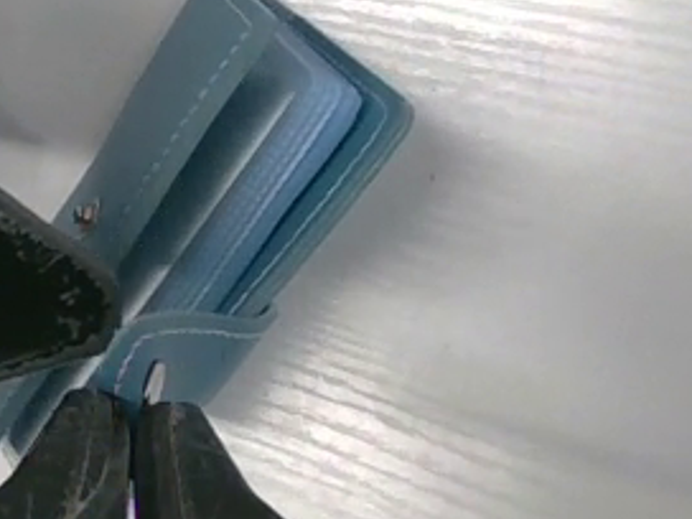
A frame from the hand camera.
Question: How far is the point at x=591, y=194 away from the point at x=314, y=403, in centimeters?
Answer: 7.5 cm

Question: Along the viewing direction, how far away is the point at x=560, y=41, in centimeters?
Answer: 23.7 cm

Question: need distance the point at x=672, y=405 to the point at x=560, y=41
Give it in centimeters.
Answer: 7.8 cm

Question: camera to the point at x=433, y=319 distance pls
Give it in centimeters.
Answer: 24.7 cm

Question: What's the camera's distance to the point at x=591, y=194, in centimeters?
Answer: 23.9 cm

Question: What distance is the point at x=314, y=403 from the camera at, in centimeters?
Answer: 25.4 cm

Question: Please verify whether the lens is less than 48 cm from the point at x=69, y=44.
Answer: yes

